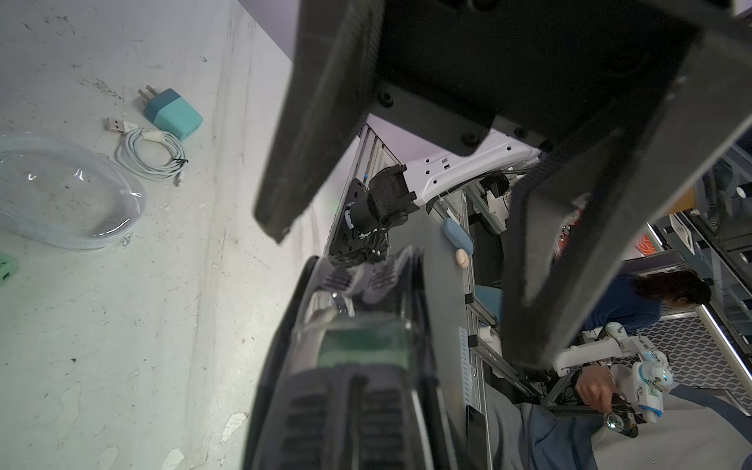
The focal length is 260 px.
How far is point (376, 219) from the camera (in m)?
0.45
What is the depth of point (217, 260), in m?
0.32
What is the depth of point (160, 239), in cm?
28.7
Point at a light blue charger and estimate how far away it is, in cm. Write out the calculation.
Location: (173, 113)
Edges: (159, 129), (185, 101)
Apparent span = sqrt((185 - 159)^2 + (129 - 101)^2) = 38 px
Real span ≈ 4.5 cm
Depth = focal length * real span / apparent span = 260 * 4.5 / 38 = 30.8 cm
